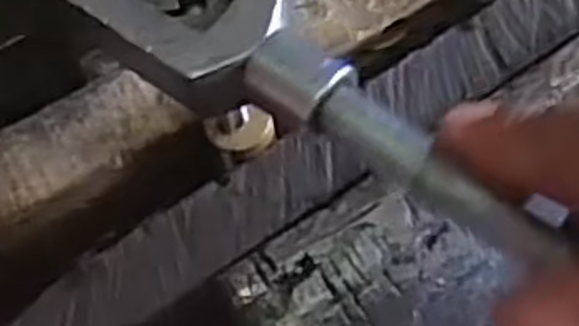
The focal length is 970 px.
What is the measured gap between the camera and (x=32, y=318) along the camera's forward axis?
0.215 metres

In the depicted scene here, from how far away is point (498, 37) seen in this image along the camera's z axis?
9.17 inches

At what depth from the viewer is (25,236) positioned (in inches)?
9.06

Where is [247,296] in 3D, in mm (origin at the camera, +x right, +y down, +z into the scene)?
(-9, 29, 212)

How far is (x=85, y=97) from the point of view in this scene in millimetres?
235

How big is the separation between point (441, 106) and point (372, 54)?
0.032m

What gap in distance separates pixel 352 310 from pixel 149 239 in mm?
48

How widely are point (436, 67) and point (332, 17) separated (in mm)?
29

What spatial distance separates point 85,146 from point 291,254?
5.5cm

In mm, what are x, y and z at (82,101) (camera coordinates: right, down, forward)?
(-49, -15, 235)

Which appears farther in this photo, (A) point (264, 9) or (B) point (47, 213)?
(B) point (47, 213)

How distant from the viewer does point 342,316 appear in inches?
8.32

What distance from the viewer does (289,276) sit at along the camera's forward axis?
213mm

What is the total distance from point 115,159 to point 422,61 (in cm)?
7.6

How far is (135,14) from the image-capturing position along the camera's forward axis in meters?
0.184

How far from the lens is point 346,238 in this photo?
8.44 inches

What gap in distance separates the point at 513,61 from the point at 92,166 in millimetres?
102

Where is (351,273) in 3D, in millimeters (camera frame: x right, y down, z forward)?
(14, 24, 212)

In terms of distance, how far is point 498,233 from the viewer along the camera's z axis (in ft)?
0.521
